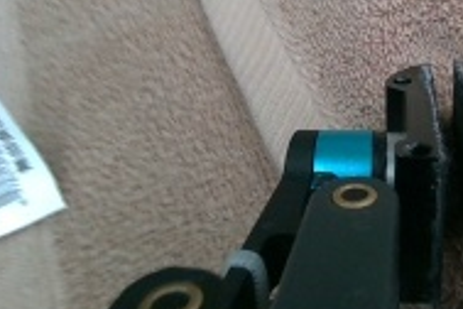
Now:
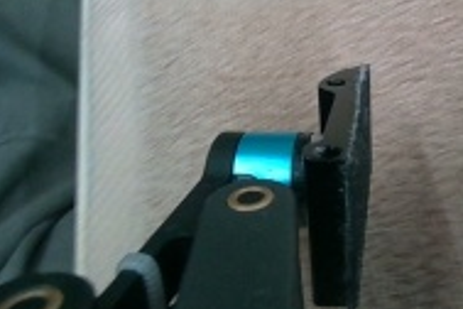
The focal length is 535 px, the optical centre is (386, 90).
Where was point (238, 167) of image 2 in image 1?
on the gripper
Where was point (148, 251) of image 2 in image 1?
on the gripper
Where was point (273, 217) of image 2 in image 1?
on the gripper
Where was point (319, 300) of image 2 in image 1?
on the gripper
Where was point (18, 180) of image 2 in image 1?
out of view
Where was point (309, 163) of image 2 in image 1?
on the gripper
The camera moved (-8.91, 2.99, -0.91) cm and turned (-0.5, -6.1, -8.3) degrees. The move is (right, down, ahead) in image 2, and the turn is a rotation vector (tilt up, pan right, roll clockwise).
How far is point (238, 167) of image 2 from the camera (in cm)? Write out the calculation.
Match in image 1: it moves with the camera, so can't triangulate
Depth: about 7.8 cm
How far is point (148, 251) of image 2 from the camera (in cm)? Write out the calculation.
Match in image 1: it moves with the camera, so can't triangulate
Depth: about 6.7 cm
